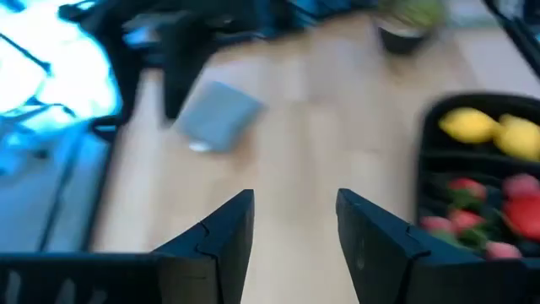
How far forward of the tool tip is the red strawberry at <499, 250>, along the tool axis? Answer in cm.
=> 13.2 centimeters
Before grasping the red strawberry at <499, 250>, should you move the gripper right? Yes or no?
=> Yes
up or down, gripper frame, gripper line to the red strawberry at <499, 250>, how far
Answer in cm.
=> Down by 13.2 centimeters
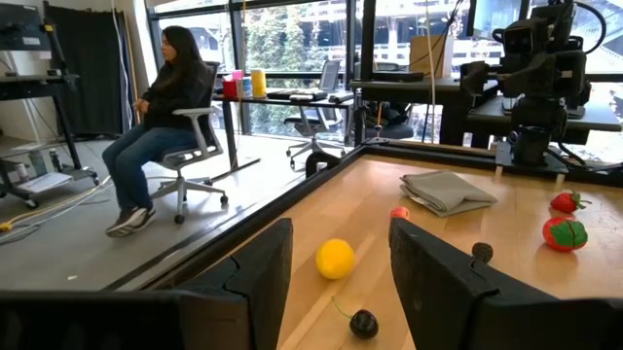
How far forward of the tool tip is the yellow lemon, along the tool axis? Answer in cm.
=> 20.6 centimeters
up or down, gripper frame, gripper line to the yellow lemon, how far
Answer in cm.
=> Down by 14.5 centimeters
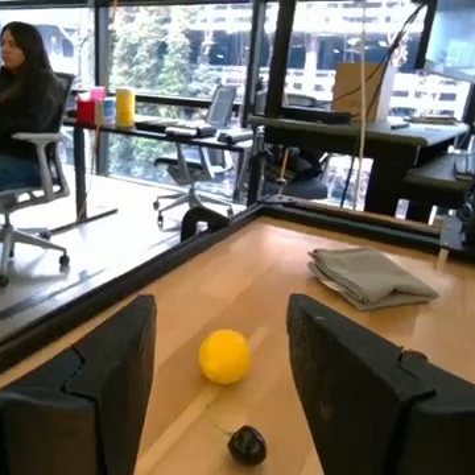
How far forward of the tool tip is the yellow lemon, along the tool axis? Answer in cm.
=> 20.4 centimeters
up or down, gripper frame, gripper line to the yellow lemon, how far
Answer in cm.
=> Down by 14.7 centimeters
